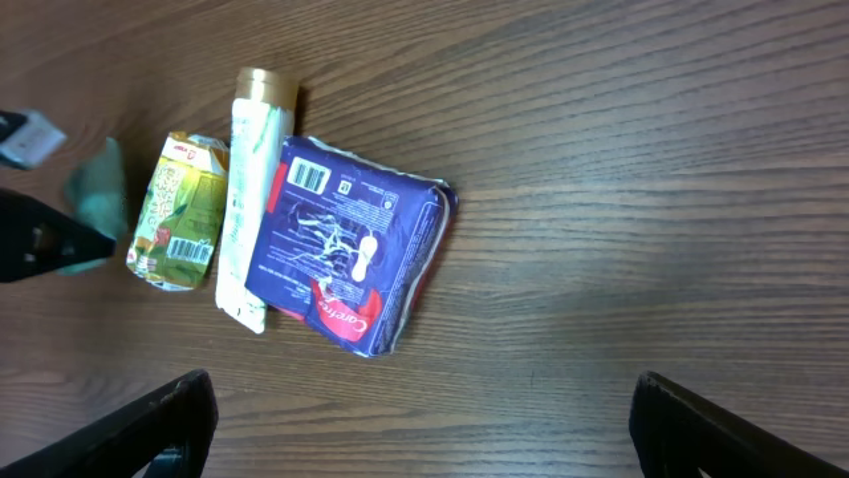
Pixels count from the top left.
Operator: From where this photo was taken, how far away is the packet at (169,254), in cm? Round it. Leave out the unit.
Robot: 37
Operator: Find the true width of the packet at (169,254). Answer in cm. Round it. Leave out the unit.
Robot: 7
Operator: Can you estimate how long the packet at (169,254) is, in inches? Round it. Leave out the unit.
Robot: 5
